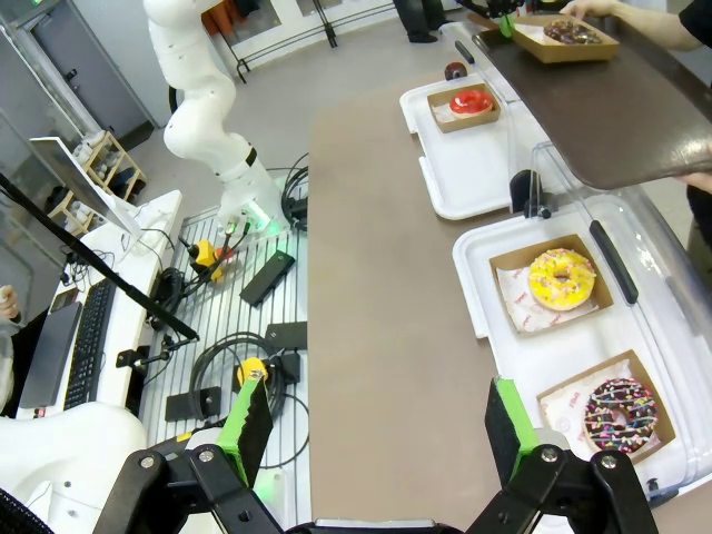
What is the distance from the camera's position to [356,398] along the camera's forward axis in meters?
0.545

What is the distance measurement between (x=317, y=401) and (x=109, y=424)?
29.0 cm

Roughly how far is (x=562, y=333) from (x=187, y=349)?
80.7cm

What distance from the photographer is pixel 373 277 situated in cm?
65.8

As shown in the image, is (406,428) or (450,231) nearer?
(406,428)

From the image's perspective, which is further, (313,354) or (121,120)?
(121,120)

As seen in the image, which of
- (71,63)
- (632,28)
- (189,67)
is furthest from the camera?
(71,63)

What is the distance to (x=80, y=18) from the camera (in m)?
2.784

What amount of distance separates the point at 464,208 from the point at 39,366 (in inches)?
50.13

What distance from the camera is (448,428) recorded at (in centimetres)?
47.7

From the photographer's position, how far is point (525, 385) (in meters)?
0.464

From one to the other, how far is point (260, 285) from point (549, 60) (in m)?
0.747

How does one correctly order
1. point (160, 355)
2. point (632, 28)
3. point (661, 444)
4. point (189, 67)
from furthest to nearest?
point (160, 355) > point (189, 67) > point (632, 28) > point (661, 444)

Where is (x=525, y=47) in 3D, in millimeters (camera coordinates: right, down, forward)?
(245, -332, 484)

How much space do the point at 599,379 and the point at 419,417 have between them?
0.236m

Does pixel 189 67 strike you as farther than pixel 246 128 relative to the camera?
No

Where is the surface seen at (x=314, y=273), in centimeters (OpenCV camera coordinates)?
(-7.4, -0.5, 70.6)

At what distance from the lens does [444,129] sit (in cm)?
79.3

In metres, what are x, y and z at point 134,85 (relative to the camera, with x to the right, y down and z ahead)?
(-2.425, -2.082, 3.581)

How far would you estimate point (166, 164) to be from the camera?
136.49 inches

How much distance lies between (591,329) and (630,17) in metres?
0.530

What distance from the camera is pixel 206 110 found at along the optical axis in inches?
30.99

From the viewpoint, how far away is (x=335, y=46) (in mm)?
3587
